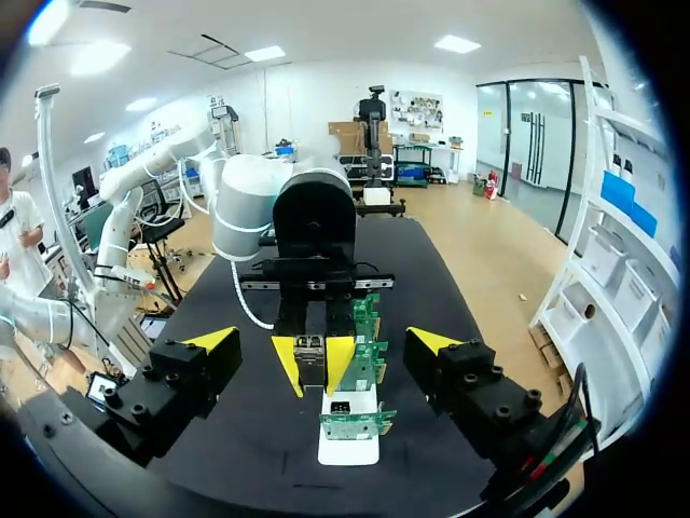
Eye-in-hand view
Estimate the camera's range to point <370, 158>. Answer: 237.0 centimeters
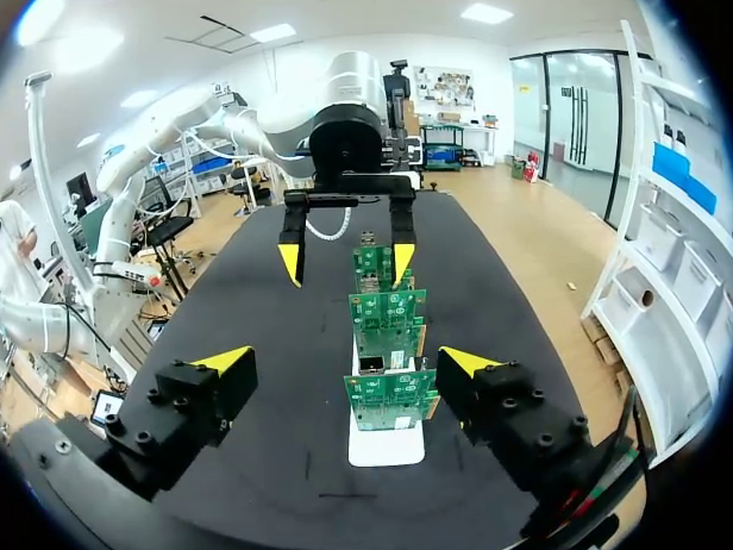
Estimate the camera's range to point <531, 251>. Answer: 173.3 centimeters
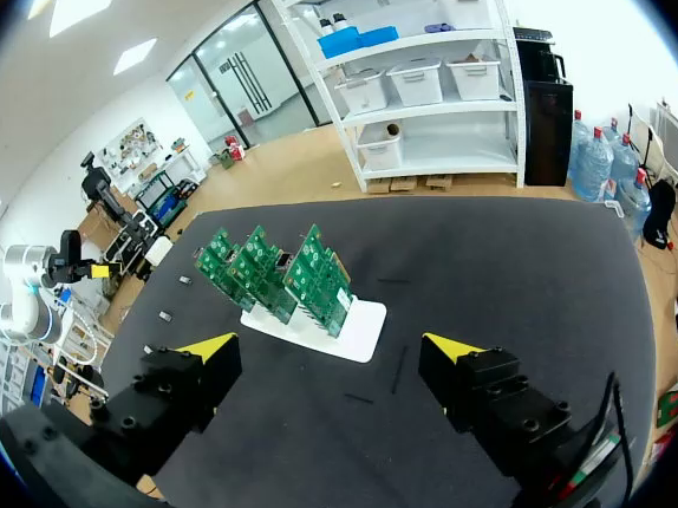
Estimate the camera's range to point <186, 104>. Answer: 344.9 centimeters
